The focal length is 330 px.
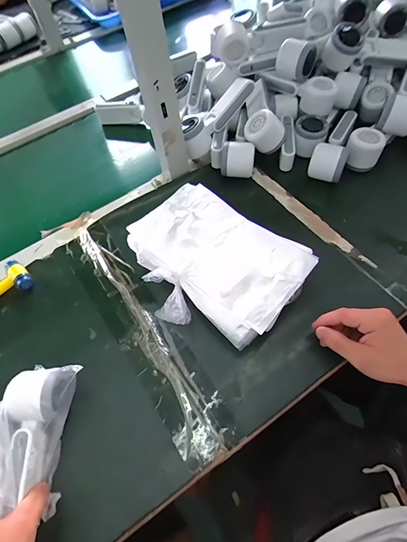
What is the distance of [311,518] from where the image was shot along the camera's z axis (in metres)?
0.47

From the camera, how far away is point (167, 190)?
0.57m

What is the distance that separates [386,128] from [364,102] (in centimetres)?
8.8

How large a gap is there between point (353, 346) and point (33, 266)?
48.5 cm

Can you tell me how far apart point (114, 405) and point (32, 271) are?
0.853ft

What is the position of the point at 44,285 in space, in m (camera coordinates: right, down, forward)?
(-0.249, 0.022, 0.521)

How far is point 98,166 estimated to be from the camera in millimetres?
730

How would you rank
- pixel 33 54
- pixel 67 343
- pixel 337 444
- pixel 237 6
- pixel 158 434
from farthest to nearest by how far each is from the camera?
pixel 237 6 > pixel 33 54 > pixel 337 444 > pixel 67 343 > pixel 158 434

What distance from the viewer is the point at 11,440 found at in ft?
1.18

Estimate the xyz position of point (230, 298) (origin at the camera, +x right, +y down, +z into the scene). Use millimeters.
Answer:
(35, 36, 423)

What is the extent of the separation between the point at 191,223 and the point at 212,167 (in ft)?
0.59

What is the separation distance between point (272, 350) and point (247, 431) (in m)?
0.10

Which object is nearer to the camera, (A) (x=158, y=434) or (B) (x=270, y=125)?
(A) (x=158, y=434)

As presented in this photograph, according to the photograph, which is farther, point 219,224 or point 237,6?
point 237,6

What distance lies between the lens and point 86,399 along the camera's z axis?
16.65 inches

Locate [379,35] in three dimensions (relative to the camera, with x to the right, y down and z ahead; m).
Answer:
(0.309, -0.413, 0.581)

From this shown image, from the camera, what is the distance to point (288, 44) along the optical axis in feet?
1.85

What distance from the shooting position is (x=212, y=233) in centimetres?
46.8

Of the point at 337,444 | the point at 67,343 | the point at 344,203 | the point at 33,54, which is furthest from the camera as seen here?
the point at 33,54

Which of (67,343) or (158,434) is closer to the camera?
(158,434)

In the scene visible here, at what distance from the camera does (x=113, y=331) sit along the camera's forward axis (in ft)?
1.54

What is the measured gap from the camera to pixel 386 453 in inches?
19.94

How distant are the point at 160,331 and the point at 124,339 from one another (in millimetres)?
53
